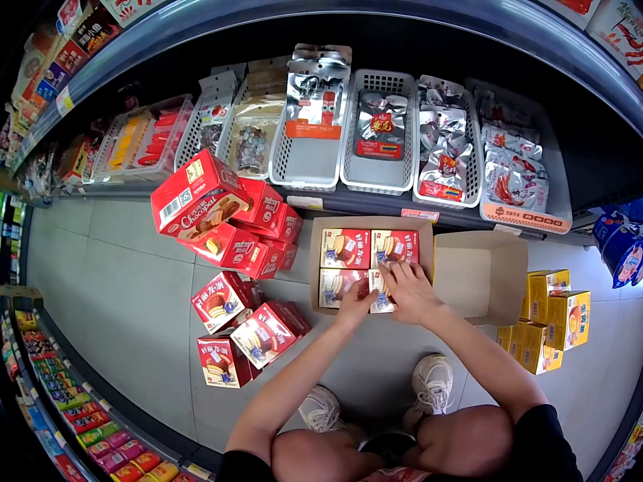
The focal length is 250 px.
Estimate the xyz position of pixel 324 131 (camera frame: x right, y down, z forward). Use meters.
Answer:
(0.002, -0.218, 0.459)

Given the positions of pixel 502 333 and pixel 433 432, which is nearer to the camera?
pixel 433 432

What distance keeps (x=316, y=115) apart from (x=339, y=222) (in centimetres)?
23.6

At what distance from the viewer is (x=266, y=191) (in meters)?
0.373

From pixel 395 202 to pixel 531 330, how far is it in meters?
0.402

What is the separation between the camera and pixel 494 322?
1.533 ft

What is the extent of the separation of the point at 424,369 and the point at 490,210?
1.273 ft

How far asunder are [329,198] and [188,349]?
609mm

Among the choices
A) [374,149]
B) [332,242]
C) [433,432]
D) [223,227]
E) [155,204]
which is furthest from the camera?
[332,242]

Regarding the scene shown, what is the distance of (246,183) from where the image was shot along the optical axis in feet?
1.215

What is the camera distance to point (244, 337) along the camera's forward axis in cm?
42.5

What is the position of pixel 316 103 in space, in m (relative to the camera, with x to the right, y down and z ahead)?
(-0.014, -0.264, 0.427)

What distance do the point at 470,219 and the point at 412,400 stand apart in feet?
1.542

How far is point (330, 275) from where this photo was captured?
539mm

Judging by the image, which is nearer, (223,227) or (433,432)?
(433,432)

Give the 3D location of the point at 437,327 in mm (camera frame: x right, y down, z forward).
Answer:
(165, 125, 313)

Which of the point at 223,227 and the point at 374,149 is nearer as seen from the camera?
the point at 223,227

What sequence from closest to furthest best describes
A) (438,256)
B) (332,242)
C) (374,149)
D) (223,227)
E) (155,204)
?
(155,204)
(223,227)
(374,149)
(332,242)
(438,256)

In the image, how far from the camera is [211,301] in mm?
444

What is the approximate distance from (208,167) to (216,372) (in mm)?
395

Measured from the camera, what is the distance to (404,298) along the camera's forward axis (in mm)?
387

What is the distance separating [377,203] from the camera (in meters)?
0.442

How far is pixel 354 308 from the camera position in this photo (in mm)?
396
